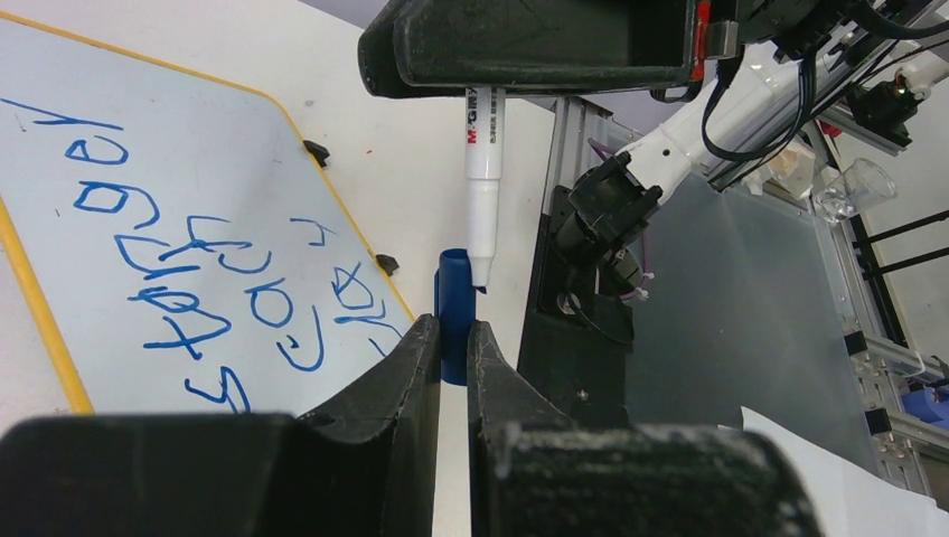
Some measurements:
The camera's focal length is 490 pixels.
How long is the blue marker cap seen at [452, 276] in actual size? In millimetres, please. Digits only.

39

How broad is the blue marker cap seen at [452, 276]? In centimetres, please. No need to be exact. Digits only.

1

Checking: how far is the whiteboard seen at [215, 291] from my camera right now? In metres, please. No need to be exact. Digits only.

0.32

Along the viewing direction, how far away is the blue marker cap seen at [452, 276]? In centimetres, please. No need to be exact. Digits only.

14

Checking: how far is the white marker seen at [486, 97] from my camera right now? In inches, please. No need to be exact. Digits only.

5

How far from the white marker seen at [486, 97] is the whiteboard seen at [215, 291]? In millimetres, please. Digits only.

273

